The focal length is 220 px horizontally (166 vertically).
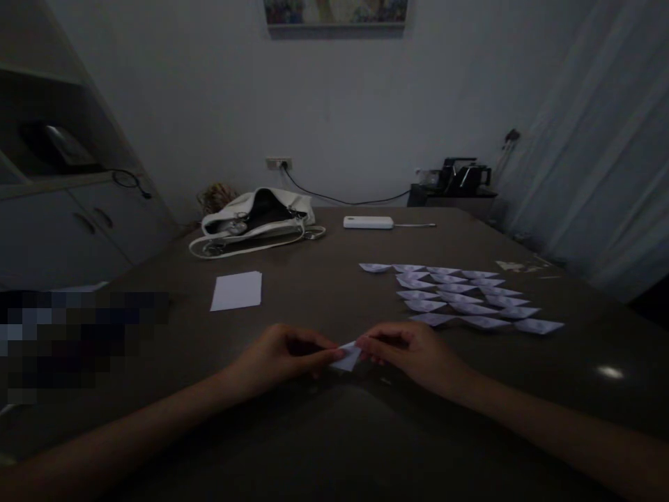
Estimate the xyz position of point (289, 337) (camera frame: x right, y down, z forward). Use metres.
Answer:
(-0.046, 0.119, 0.228)

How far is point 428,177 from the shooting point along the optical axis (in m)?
1.29

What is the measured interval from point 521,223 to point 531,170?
0.37 meters

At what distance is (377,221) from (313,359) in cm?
53.7

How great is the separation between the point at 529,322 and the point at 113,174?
151.7 cm

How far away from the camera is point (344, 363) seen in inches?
9.15

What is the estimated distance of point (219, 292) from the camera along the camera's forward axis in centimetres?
38.8

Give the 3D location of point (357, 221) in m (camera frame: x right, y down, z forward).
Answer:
(0.071, -0.120, 0.670)

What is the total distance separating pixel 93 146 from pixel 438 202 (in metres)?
1.61

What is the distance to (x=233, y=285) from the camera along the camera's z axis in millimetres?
407

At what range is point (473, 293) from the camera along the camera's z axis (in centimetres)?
36.0

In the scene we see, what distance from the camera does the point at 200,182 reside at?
5.126 feet

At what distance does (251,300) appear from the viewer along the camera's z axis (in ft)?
1.21

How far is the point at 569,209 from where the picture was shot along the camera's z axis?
1002 mm

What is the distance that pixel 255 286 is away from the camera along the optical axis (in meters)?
0.40

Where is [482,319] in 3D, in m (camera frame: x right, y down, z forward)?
(0.209, 0.129, 0.307)

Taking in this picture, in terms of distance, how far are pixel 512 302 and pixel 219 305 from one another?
462 millimetres

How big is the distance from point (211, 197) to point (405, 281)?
1362 mm
